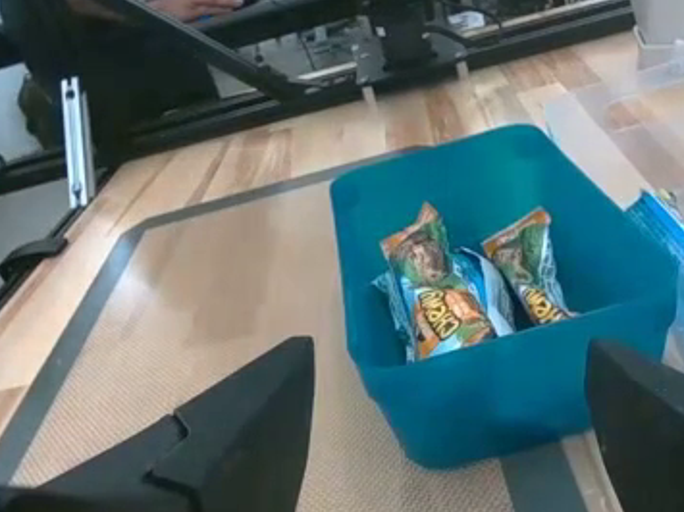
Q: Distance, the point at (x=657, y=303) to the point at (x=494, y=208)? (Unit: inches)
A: About 7.3 in, straight-line.
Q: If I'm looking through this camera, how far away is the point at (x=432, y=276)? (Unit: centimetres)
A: Approximately 32.0 cm.
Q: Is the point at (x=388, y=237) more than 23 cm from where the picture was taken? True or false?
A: true
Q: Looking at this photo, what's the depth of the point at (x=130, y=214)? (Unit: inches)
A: Its depth is about 24.5 in.
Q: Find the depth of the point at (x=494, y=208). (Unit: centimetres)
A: That's 39.0 cm.
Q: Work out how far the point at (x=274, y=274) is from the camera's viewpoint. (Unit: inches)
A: Depth: 17.5 in.
